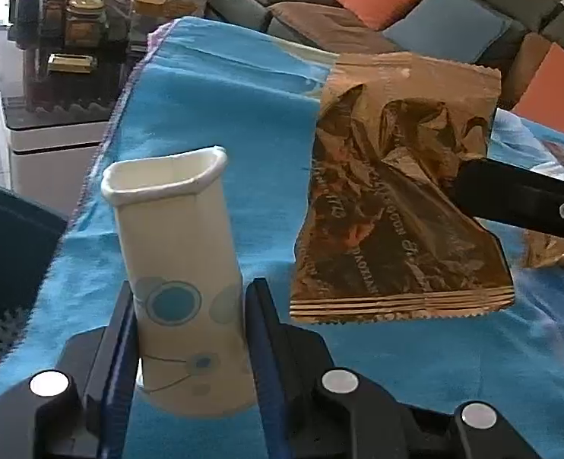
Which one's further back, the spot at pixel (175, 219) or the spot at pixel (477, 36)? spot at pixel (477, 36)
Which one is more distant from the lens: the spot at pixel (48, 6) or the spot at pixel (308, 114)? spot at pixel (48, 6)
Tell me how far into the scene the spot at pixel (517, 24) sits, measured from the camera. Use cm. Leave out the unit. 158.0
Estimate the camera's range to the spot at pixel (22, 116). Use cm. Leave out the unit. 73.8
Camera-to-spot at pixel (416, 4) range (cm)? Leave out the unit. 179.5
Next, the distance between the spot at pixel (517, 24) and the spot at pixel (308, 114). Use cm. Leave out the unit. 170.5
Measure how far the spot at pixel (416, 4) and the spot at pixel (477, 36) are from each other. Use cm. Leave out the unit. 34.6
